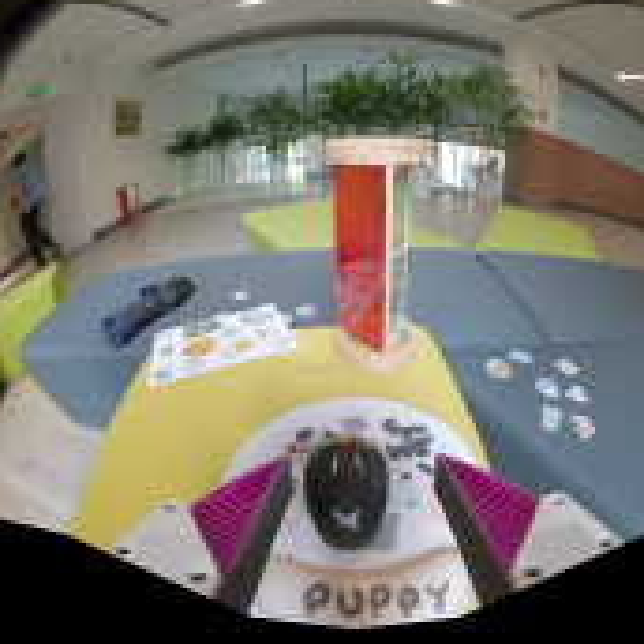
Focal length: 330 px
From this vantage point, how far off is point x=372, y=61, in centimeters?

467.0 cm

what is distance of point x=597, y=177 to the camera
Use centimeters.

338.5 cm

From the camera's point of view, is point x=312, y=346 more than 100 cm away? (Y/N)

N

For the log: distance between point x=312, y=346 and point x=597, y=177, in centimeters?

575.2 cm

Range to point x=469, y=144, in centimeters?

373.9 cm

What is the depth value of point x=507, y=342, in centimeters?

48.2 cm

